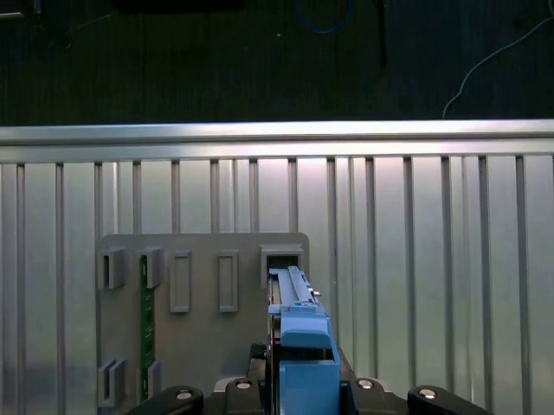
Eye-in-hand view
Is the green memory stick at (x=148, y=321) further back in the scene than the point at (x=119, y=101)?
no

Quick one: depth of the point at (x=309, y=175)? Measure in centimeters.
Depth: 35.0 centimeters.

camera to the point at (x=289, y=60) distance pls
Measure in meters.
I'd say 1.170 meters.

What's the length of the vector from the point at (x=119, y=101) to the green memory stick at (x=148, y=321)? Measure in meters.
It's about 1.058 meters.

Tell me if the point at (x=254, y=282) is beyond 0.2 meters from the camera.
yes

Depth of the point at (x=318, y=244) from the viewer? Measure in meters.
Roughly 0.349 meters from the viewpoint.

